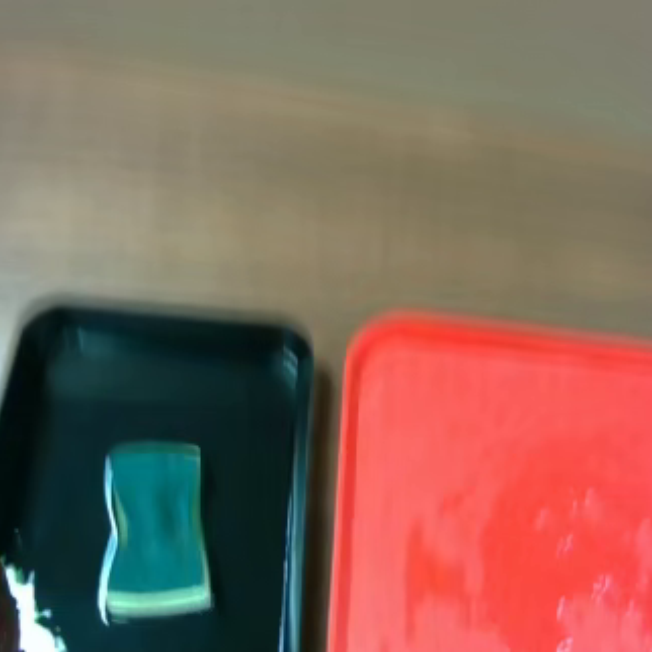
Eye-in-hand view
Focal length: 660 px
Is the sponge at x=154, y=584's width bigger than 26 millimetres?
Yes
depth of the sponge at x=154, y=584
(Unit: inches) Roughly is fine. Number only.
14
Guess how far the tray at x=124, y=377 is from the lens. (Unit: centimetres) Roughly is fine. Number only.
44
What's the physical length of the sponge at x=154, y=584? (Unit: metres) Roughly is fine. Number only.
0.10
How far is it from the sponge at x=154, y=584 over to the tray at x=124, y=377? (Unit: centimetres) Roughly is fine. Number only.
14
